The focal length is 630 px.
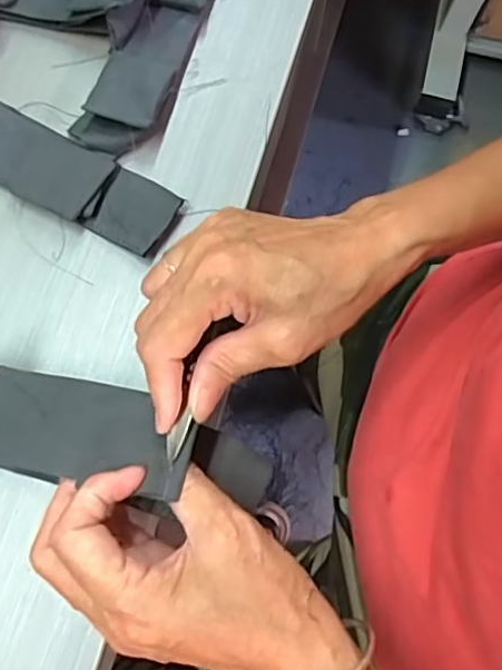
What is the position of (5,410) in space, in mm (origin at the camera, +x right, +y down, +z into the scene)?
(-123, 36, 320)

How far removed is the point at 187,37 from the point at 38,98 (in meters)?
0.108

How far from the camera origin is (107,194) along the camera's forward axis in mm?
382

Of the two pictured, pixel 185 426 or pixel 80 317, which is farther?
pixel 80 317

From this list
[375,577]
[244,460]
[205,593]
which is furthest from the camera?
[375,577]

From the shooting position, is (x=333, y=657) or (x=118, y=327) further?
(x=118, y=327)

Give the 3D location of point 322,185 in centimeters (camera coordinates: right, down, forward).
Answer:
(13.5, -28.5, 115.8)

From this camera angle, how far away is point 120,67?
383 millimetres

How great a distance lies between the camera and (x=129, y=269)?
0.377 meters

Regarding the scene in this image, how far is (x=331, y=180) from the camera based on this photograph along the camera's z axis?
1.166m

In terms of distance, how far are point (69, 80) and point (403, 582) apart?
36.0cm

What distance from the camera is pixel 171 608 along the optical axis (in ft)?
0.836

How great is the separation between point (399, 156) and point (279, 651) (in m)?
1.084

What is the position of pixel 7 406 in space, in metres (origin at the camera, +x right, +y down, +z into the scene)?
(-0.122, 0.035, 0.320)

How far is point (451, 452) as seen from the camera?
31.3 centimetres

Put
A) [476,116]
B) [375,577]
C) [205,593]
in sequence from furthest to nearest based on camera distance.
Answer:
[476,116] → [375,577] → [205,593]

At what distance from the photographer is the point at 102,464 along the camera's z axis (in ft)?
0.951

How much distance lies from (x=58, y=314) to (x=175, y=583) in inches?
7.02

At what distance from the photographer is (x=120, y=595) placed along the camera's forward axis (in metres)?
0.253

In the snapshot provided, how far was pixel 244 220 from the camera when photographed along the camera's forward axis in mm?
289

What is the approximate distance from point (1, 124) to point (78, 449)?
0.217 metres

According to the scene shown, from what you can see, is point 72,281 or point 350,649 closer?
point 350,649

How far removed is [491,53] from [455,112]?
0.142 m
